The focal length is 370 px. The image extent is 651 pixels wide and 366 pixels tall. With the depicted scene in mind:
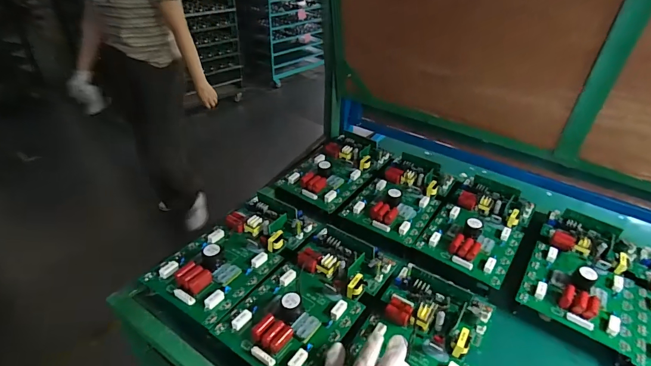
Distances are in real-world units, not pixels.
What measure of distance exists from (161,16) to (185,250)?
1.34 meters

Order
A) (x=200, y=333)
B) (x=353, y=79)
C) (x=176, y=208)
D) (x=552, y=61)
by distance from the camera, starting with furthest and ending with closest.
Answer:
(x=176, y=208) → (x=353, y=79) → (x=552, y=61) → (x=200, y=333)

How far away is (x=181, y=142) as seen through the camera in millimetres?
1781

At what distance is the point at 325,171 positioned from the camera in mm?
646

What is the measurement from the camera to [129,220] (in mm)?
2019

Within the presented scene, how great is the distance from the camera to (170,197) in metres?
2.06

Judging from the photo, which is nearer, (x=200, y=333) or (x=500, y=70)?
(x=200, y=333)

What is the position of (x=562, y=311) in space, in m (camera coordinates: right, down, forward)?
(0.291, 0.158, 0.443)

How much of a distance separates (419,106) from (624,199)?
0.43m

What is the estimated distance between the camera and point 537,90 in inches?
21.23

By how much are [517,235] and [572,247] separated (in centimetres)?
7.2

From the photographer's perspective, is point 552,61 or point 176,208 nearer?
point 552,61

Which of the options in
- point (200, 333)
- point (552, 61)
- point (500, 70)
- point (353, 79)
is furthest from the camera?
point (353, 79)

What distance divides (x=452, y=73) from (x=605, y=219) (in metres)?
0.58

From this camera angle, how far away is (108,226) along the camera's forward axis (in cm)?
196.7

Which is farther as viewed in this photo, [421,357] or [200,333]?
[200,333]

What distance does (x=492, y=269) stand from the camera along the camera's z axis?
49.4cm

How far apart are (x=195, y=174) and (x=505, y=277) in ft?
5.66

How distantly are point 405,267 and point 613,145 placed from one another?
1.131 feet

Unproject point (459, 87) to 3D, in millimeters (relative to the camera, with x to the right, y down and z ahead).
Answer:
(220, -156, 593)

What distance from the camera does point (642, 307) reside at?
0.45 meters

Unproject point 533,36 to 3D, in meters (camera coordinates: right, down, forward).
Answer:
(0.285, -0.201, 0.495)

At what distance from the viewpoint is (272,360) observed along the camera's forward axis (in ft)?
1.27
